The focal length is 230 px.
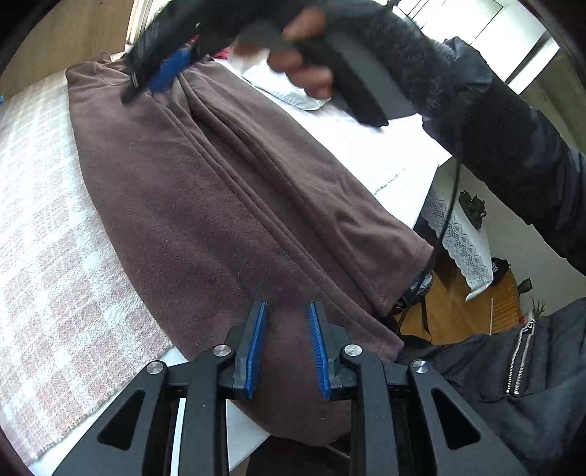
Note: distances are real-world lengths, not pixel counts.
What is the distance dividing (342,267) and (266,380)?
0.306 feet

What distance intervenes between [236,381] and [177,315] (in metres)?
0.067

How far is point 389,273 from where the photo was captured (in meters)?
0.165

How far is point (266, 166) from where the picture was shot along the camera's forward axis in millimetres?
161

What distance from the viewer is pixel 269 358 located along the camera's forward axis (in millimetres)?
116

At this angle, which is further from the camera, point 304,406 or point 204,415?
point 304,406

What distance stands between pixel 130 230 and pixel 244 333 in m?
0.097

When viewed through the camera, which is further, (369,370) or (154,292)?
(154,292)

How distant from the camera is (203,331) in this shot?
0.112 metres

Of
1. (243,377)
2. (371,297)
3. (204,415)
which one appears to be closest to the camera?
(204,415)

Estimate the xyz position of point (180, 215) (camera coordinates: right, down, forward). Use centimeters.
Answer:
(-6.8, -2.0, 12.5)

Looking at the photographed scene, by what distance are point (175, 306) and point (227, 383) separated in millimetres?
69

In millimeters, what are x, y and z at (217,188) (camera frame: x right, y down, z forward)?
(-48, -40, 139)

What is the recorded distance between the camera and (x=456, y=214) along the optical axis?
3.037ft

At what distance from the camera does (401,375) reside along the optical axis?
62 millimetres

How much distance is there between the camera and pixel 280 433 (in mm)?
101

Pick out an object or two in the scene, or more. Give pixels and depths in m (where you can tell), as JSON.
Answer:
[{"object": "long dark-brown fleece trousers", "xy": [227, 205], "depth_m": 0.137}, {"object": "pink-checked bedspread", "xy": [48, 256]}]

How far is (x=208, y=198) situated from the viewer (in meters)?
0.134
